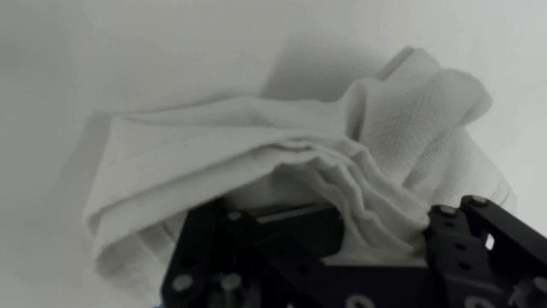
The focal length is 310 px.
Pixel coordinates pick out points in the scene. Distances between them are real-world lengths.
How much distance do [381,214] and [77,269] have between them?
0.450 ft

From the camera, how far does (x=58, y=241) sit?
5.27 inches

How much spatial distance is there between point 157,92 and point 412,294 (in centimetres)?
11.0

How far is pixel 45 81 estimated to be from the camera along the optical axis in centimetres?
10.7

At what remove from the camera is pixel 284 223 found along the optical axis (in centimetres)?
12.7

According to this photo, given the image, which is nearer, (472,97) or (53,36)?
(53,36)

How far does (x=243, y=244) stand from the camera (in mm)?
101

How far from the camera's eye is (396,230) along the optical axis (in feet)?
0.426

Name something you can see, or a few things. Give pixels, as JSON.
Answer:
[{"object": "towel", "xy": [205, 149]}]

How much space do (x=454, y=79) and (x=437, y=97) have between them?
11 mm

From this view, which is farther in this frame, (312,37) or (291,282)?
(312,37)

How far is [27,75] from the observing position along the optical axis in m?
0.105

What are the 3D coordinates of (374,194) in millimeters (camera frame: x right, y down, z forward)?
(43, 17, 133)

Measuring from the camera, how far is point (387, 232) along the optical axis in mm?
129

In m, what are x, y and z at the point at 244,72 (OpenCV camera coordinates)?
(-0.012, -0.034, 0.128)

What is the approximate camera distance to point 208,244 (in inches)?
4.08

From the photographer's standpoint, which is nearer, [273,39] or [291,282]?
[291,282]
